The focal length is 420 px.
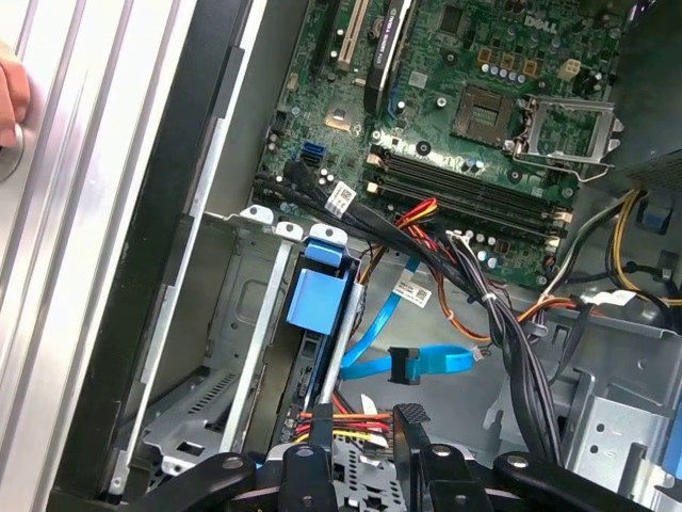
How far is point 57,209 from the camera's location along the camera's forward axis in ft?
1.18

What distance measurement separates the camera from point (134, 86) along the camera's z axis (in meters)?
0.36

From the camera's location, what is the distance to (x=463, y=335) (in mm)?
348

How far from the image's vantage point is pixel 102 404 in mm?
178

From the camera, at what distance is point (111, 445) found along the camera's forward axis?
0.18 metres

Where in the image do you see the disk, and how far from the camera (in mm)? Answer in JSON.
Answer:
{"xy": [311, 367], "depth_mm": 200}

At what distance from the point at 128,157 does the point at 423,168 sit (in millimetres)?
246

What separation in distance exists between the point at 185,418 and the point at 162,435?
0.085ft

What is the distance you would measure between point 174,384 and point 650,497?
0.26 metres

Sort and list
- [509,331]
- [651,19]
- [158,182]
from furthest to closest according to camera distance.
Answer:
[651,19]
[509,331]
[158,182]

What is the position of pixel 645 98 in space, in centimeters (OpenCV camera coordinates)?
(21.2, -11.2, 28.9)

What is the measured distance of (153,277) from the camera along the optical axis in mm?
179

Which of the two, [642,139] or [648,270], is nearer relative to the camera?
[642,139]

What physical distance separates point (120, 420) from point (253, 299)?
174 millimetres

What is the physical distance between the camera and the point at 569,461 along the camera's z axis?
192mm

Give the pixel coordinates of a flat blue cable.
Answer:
[410,363]

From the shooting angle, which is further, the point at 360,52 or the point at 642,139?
the point at 360,52

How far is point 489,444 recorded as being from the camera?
1.137 feet

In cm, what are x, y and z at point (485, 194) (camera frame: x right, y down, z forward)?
(11.3, -5.1, 32.5)
